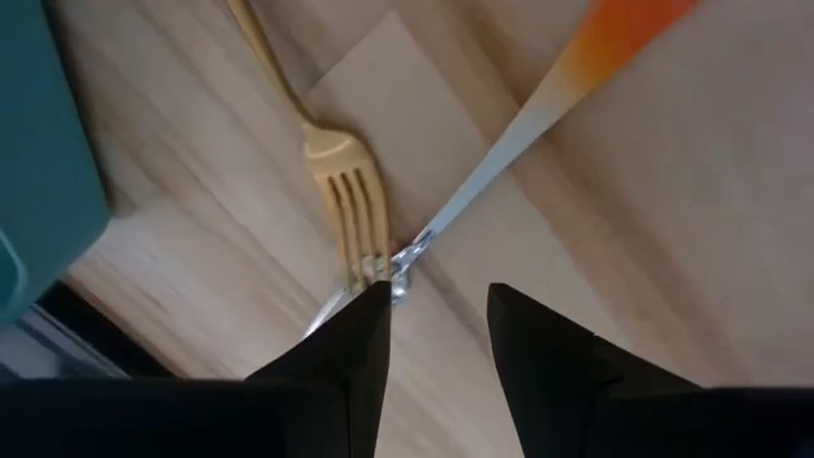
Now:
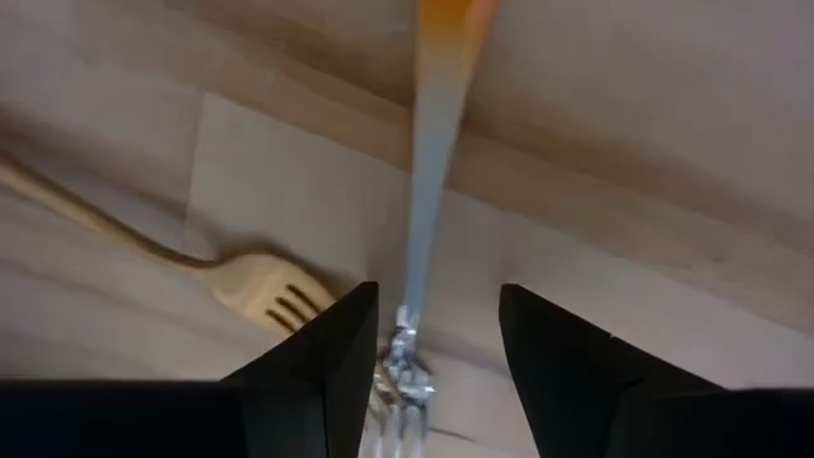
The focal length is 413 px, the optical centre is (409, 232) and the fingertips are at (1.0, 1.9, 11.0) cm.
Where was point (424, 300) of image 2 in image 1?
[439, 233]
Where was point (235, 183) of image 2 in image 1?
[368, 80]
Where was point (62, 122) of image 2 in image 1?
out of view
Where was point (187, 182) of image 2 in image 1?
[337, 59]
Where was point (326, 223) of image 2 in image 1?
[409, 141]
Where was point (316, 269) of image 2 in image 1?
[381, 167]
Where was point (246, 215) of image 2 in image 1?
[360, 105]
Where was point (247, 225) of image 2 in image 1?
[355, 111]
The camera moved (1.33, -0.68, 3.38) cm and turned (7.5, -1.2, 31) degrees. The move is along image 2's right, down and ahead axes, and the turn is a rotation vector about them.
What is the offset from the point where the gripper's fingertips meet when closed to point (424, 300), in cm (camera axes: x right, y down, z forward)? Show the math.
Match in image 1: (439, 233)
Lens distortion: small
Without the rotation = (439, 233) rotated by (-7.5, 1.2, -31) degrees = (458, 267)
Disparity in x = 458 - 424 = 34 px
Pixels from centre = 458 - 409 = 49 px
Depth = (focal length · move right - pixels from centre · move ahead) / disparity = (413 · 1.33 - 49 · 3.38) / 34 = (549.29 - 165.62) / 34 = 383.67 / 34 = 11.3 cm
Right of the camera = (x - centre x) · depth / focal length = (424 - 409) · 11.3 / 413 = 0.4 cm
Down from the camera = (y - centre y) · depth / focal length = (300 - 232) · 11.3 / 413 = 1.9 cm
From the fingertips = (right, down, depth) - fingertips = (0.4, 1.9, 11.3) - (1.0, 1.9, 11.0) = (-0.6, 0.0, 0.3) cm
Between the fingers? yes
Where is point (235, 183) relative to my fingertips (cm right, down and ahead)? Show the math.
Match in image 1: (368, 80)
Lens distortion: small
Without the rotation = (368, 80) rotated by (-7.5, 1.2, -31) degrees = (322, 175)
Disparity in x = 322 - 235 = 87 px
Pixels from centre = 322 - 409 = -87 px
Depth = (focal length · move right - pixels from centre · move ahead) / disparity = (413 · 1.33 - (-87) · 3.38) / 87 = (549.29 - (-294.06)) / 87 = 843.35 / 87 = 9.7 cm
Right of the camera = (x - centre x) · depth / focal length = (235 - 409) · 9.7 / 413 = -4.1 cm
Down from the camera = (y - centre y) · depth / focal length = (183 - 232) · 9.7 / 413 = -1.2 cm
From the fingertips = (right, down, depth) - fingertips = (-4.1, -1.2, 9.7) - (1.0, 1.9, 11.0) = (-5.1, -3.1, -1.3) cm
Between the fingers? no
